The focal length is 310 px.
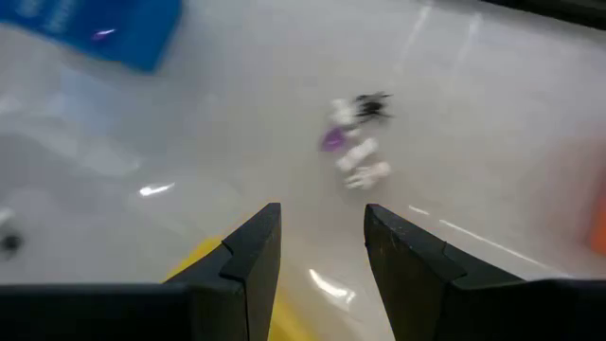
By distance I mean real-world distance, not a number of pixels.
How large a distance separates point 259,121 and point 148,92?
126 millimetres

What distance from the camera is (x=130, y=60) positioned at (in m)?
0.273

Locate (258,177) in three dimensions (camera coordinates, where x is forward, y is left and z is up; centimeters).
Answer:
(27.3, 3.8, -0.8)

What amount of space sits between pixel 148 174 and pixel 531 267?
330 millimetres

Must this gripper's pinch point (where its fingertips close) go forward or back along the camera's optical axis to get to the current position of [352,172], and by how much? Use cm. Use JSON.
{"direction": "forward", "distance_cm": 14.8}

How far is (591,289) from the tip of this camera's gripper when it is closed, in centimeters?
7.7

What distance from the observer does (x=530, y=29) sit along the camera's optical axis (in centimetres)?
24.9

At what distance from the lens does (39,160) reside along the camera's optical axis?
1.061 ft

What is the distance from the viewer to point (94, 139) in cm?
31.4

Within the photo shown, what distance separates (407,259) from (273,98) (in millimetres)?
231

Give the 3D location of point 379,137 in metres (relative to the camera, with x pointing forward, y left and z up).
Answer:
(0.258, -0.065, 0.026)

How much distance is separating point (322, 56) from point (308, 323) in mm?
229

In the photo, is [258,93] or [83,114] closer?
[258,93]

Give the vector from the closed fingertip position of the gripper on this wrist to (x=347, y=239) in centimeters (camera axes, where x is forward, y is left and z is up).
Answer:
(14.1, -2.7, -3.9)

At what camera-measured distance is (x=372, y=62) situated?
27.0 cm

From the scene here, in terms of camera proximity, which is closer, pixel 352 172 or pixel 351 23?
pixel 352 172

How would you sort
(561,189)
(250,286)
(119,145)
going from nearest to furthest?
(250,286) < (561,189) < (119,145)

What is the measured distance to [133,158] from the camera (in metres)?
0.301

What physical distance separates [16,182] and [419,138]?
0.408 metres

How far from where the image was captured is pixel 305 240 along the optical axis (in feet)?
0.841

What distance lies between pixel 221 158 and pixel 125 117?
11.6 cm

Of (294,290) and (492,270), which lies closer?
(492,270)

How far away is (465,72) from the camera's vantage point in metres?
0.253

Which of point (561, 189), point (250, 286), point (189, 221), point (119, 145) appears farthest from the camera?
point (119, 145)

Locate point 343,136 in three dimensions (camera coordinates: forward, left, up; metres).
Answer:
(0.262, -0.035, 0.027)

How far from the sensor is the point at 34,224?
31.1cm

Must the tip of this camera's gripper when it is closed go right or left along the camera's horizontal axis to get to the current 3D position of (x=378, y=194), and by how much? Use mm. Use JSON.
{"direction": "right", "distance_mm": 51}
